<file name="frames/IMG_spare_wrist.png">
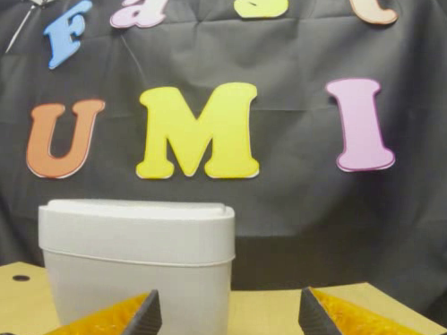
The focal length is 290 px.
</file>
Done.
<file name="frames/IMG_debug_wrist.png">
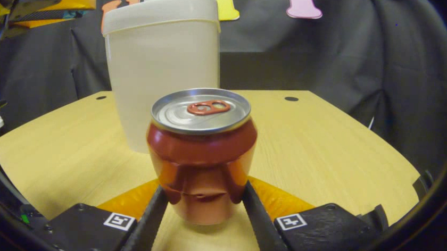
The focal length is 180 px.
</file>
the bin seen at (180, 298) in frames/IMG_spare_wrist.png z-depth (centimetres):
23.0
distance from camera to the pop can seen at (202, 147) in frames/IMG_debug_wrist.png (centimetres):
7.9
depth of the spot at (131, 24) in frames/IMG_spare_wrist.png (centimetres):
89.8
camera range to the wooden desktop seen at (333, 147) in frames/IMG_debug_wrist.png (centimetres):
31.3
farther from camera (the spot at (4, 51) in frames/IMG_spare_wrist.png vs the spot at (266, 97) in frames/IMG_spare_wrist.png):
spot at (4, 51) in frames/IMG_spare_wrist.png
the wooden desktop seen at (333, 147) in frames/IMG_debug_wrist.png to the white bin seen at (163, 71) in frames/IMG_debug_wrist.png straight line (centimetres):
37.5
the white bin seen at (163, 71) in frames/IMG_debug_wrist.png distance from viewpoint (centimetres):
23.7
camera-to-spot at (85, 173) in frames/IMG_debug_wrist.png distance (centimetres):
22.5
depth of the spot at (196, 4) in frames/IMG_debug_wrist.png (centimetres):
18.5
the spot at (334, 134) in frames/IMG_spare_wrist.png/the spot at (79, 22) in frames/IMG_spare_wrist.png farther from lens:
spot at (79, 22) in frames/IMG_spare_wrist.png
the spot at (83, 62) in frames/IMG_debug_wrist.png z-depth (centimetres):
74.8
